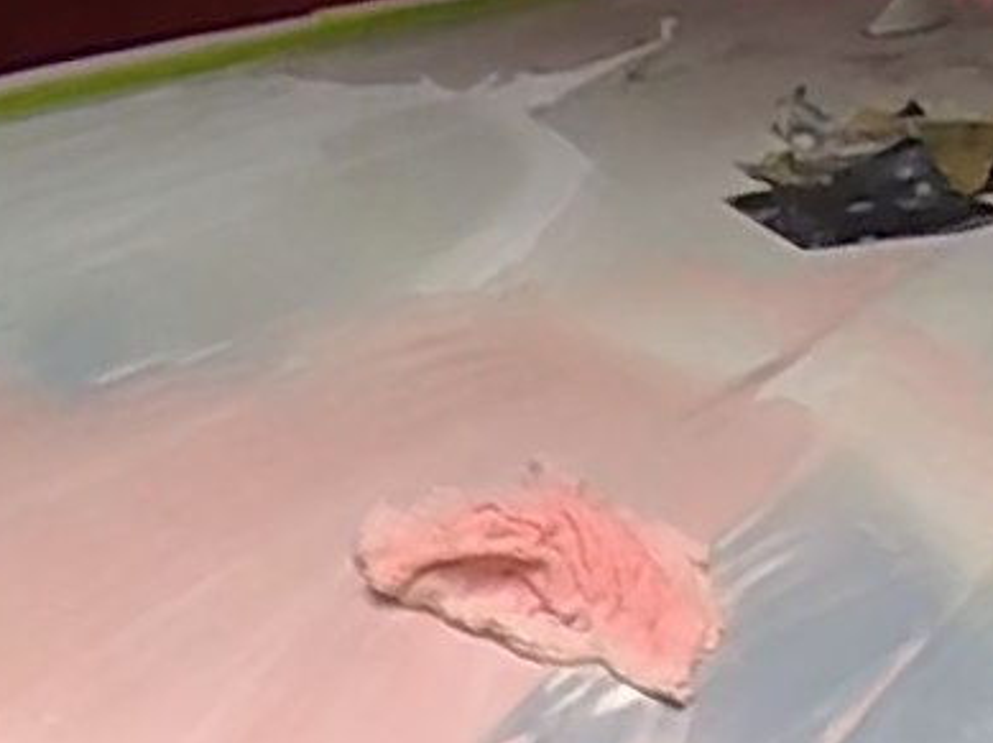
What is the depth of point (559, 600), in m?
0.554
